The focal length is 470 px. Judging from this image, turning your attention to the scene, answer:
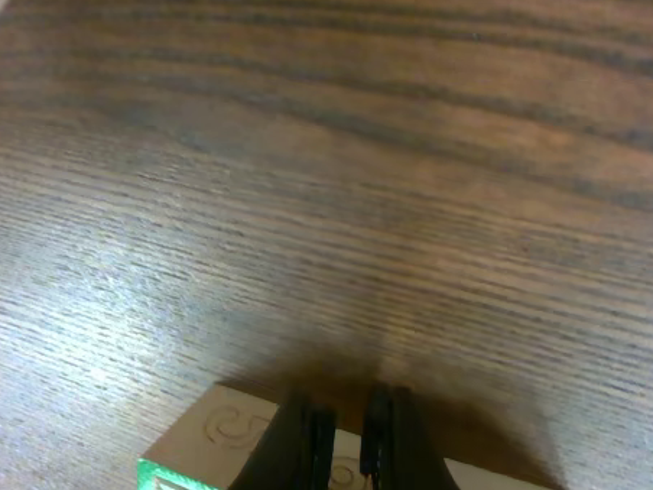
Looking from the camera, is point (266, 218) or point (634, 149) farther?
point (266, 218)

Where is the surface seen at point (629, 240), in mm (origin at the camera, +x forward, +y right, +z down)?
(87, 56, -1)

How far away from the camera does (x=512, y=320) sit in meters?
0.098

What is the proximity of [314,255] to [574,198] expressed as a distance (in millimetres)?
54

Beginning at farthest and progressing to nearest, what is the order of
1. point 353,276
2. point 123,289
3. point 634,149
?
1. point 123,289
2. point 353,276
3. point 634,149

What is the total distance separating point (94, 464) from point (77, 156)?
102 millimetres

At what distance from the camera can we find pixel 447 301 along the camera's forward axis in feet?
0.332

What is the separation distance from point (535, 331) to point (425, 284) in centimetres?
2.4

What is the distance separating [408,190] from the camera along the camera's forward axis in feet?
0.320

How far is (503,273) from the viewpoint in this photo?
0.096 metres

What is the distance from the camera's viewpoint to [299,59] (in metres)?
0.097

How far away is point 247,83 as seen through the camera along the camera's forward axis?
0.102 meters

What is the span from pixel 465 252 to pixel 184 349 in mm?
79

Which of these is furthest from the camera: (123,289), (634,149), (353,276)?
(123,289)

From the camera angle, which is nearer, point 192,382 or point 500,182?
point 500,182

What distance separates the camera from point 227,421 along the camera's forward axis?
0.116 m

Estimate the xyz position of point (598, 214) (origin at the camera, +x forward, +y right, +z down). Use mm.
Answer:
(88, 51, -6)

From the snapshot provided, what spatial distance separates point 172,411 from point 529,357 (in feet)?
0.321

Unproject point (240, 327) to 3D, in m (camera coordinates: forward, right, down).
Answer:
(0.120, -0.022, 0.021)

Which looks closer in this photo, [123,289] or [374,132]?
[374,132]

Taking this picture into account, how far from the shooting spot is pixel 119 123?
0.115 metres

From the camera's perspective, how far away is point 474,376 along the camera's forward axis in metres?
0.104

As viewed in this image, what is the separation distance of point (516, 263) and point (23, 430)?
17.0 cm
